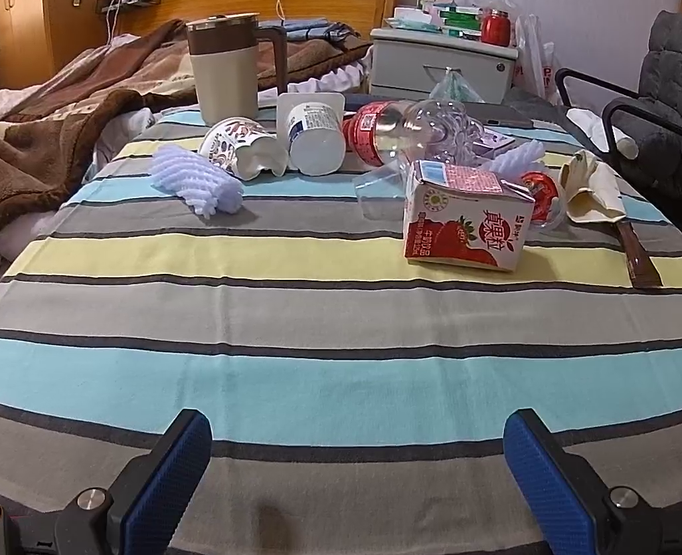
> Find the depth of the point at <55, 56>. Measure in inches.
The camera is 51.8 inches from the point at <55, 56>.
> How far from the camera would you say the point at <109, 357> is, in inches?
Roughly 6.9 inches.
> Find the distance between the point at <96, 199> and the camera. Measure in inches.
Close to 12.1 inches.
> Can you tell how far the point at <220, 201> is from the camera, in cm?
I'd estimate 27.1 centimeters.
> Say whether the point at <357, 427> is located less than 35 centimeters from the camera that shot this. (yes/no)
yes
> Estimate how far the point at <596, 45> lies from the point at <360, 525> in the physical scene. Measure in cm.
Best guess: 158.5 centimeters.
